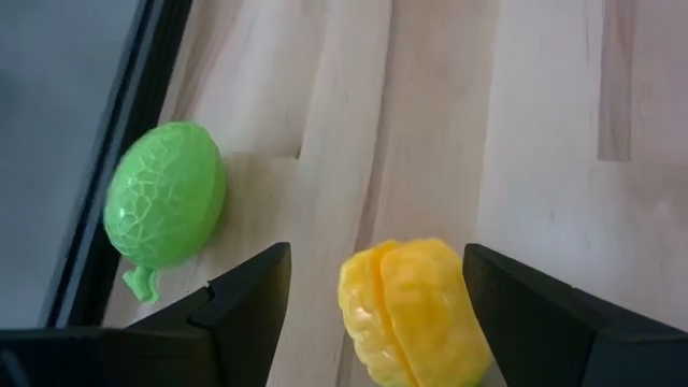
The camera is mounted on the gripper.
What forward distance along the tool axis separates the fingertips from the green melon (inches)? Tell me briefly.

Close to 1.5 inches.

How far to the left or right of where the gripper is pointing is the yellow ridged fruit (inches)? Tell me briefly.

Best guess: 0.4 inches to the right.

how far sideways is the green melon from the tool tip
[inches] Answer in a sentence.

That's 3.4 inches to the left.

Do the fingers need to come up or go down in the wrist cam's view to aim at the yellow ridged fruit? Tell me briefly.

Down, in the image.

What's the camera depth reading for the yellow ridged fruit (inches)? Answer in a sentence.

The depth is 4.3 inches.

